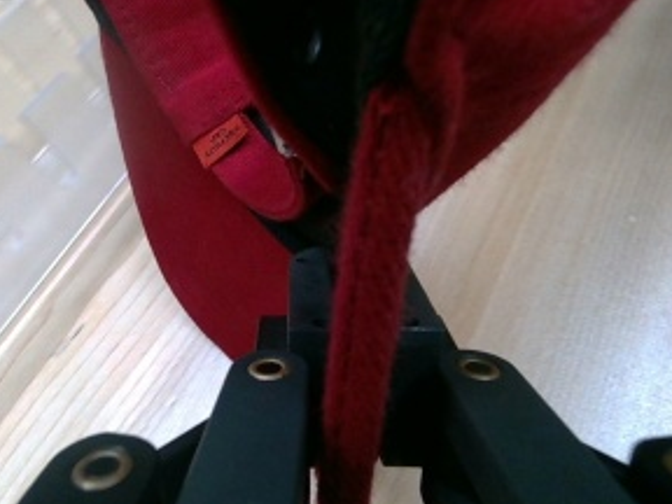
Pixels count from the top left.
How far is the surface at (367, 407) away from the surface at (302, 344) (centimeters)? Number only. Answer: 2
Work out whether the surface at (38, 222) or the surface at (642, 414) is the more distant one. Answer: surface at (38, 222)
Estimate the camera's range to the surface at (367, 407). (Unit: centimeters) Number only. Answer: 7
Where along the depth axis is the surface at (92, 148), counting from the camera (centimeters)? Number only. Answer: 24
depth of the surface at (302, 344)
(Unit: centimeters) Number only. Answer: 8
